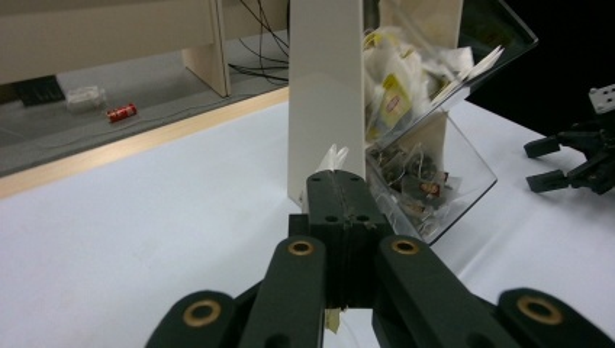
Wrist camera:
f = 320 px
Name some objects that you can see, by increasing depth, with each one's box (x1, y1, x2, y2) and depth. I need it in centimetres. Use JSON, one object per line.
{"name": "clear plastic container", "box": [367, 0, 538, 146], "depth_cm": 26.3}
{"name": "clear plastic container", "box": [367, 113, 498, 244], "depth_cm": 32.4}
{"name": "red can", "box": [107, 103, 138, 123], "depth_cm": 159.6}
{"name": "clear plastic container", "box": [67, 86, 106, 113], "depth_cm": 165.1}

